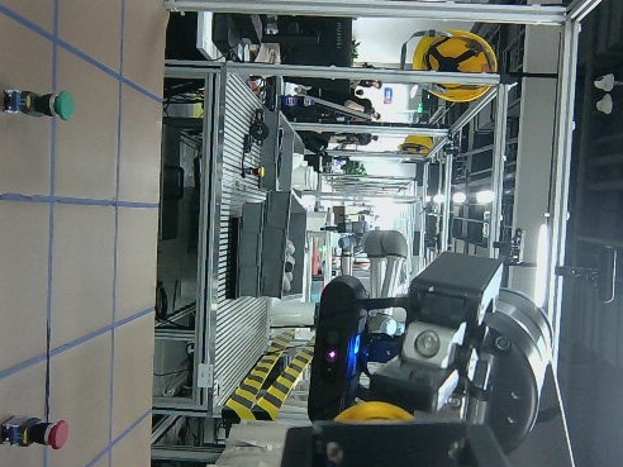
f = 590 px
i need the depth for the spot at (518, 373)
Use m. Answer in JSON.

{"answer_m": 0.278}

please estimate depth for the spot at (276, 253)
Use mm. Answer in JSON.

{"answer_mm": 2170}

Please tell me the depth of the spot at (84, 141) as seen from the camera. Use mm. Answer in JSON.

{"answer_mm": 1006}

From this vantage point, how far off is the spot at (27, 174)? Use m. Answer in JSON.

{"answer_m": 0.844}

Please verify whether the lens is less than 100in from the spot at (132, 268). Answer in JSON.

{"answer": true}

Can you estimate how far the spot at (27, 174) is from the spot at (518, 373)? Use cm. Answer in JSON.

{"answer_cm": 76.9}

